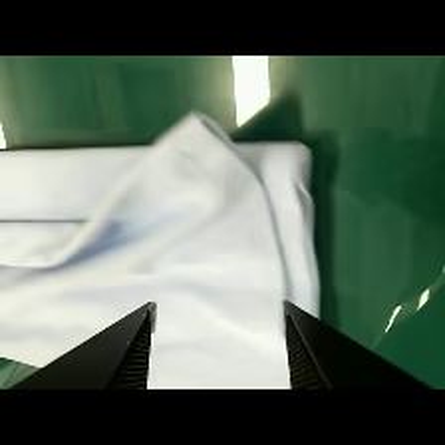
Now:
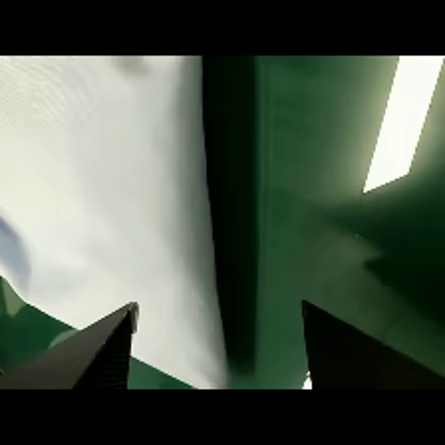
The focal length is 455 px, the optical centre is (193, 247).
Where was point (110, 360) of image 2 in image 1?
on the gripper
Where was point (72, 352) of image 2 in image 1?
on the gripper
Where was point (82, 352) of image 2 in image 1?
on the gripper
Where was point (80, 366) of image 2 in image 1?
on the gripper
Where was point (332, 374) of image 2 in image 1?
on the gripper
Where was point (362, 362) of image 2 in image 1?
on the gripper
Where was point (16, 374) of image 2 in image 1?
on the gripper
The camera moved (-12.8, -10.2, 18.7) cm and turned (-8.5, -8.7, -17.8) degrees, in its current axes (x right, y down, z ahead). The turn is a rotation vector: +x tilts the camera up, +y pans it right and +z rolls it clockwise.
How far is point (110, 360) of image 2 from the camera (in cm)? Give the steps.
In image 1: it moves with the camera, so can't triangulate
Estimated depth ≈ 14.1 cm
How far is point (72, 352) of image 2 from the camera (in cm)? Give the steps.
In image 1: it moves with the camera, so can't triangulate
Estimated depth ≈ 12.4 cm
